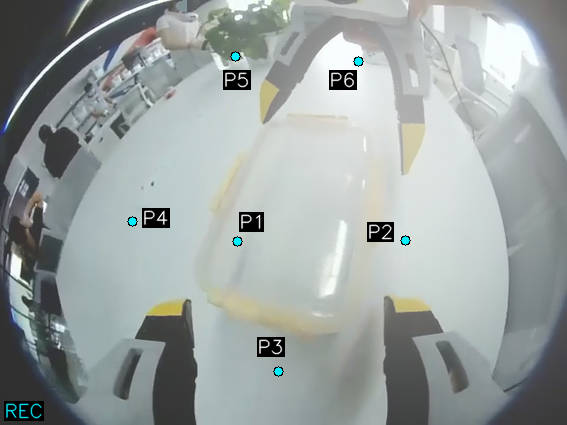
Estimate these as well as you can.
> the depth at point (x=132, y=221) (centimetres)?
about 25.0 centimeters
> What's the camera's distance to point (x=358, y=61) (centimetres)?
about 43.1 centimeters
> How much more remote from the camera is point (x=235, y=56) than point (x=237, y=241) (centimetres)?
about 28.3 centimeters
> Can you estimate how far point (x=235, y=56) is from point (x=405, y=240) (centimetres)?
about 73.6 centimeters
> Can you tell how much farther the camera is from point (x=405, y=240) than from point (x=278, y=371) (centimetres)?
about 3.8 centimeters
